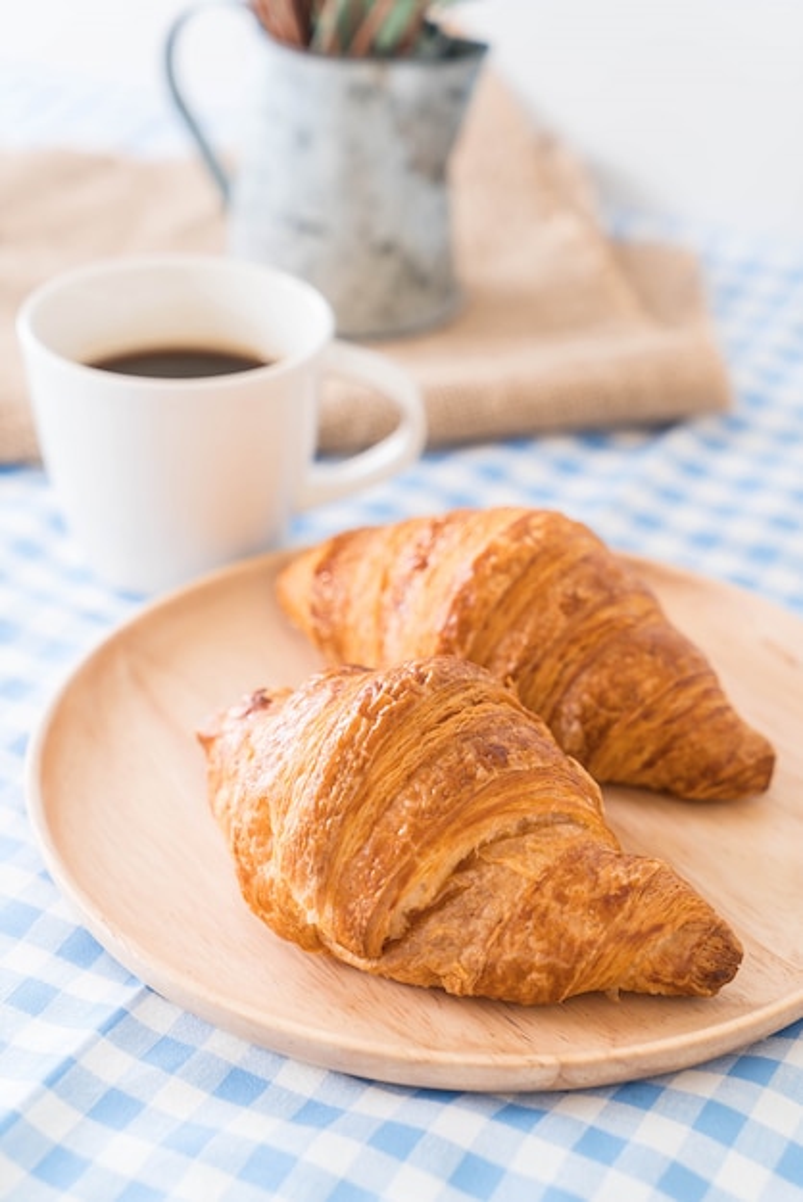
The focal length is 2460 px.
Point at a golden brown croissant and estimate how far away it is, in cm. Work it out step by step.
Pixel: (446, 841)
Edges: (200, 734), (734, 972)
Apparent size = √((734 − 200)² + (972 − 734)²) = 585 px
Actual size ≈ 12.6 cm
Depth = focal length × actual size / apparent size = 2460 × 12.6 / 585 = 53.0 cm
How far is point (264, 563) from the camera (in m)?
0.676
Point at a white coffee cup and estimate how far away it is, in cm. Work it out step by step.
Pixel: (198, 429)
Edges: (29, 390), (421, 436)
Apparent size = √((421 − 29)² + (436 − 390)²) = 395 px
Actual size ≈ 10.9 cm
Depth = focal length × actual size / apparent size = 2460 × 10.9 / 395 = 67.9 cm
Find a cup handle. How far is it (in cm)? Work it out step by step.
Pixel: (381, 450)
Edges: (344, 496), (390, 361)
Apparent size = √((390 − 344)² + (496 − 361)²) = 143 px
Actual size ≈ 4.1 cm
Depth = focal length × actual size / apparent size = 2460 × 4.1 / 143 = 70.5 cm
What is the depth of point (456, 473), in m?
0.765
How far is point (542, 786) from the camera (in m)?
0.537
